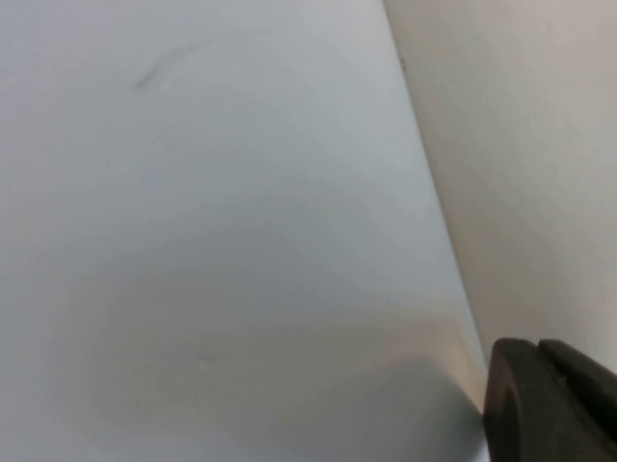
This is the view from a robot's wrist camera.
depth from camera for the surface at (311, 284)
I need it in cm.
Somewhere near 15.3 cm.
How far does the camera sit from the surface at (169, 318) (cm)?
About 14.3 cm from the camera.
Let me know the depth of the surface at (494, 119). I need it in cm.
That's 19.6 cm.
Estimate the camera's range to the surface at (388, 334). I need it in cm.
Depth: 15.7 cm.
